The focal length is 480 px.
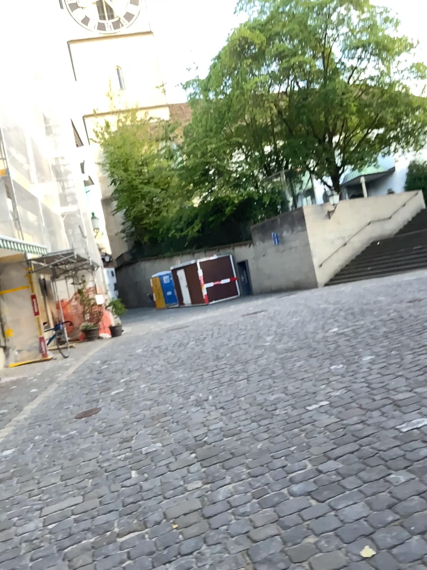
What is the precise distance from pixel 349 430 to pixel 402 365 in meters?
1.33

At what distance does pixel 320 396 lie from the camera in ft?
13.2

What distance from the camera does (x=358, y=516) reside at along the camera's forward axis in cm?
223

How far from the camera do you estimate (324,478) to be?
2.65m

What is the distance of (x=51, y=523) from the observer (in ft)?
9.82

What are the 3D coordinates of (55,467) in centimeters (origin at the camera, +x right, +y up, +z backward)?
(-129, -156, -394)

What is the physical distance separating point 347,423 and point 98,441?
2.28 metres

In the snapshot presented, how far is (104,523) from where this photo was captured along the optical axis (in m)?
2.81

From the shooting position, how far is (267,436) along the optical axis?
3488 millimetres

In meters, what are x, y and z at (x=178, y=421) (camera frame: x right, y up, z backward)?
(-0.32, -1.30, -4.38)

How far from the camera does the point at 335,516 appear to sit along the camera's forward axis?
2271 mm

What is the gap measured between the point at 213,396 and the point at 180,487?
1.87 m

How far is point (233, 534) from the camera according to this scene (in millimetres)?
2348

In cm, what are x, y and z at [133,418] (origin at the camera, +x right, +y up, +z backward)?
(-79, -140, -479)

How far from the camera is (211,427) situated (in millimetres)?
3975
